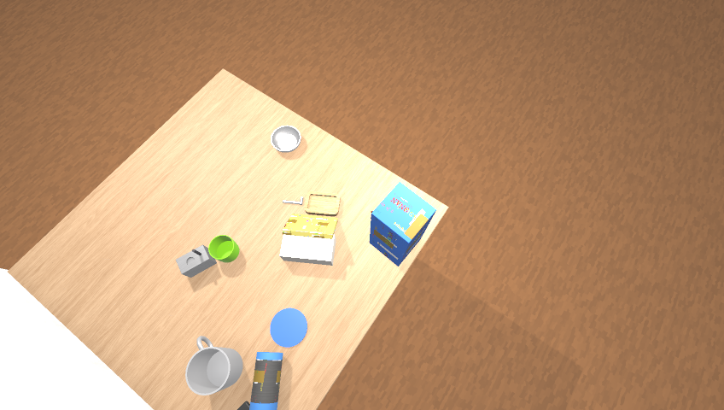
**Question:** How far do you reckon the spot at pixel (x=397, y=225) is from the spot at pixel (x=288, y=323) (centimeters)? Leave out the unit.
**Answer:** 40

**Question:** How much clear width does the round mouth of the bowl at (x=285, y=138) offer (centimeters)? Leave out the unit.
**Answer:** 8

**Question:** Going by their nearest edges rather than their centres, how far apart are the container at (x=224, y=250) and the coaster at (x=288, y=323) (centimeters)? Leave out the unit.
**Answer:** 19

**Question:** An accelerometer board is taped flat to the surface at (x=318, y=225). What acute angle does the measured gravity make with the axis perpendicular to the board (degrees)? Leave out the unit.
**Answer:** 46

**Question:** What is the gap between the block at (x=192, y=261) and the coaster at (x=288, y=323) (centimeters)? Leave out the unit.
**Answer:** 22

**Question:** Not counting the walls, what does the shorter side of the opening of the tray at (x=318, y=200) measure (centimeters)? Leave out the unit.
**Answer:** 5

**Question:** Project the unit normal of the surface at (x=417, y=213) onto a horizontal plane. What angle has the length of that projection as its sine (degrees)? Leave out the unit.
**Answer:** 0

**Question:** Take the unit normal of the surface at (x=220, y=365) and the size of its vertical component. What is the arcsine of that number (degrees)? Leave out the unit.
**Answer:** 90

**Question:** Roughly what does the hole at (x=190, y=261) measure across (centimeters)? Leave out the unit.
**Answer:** 2

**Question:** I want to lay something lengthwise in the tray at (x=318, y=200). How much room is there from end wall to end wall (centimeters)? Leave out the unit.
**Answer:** 8

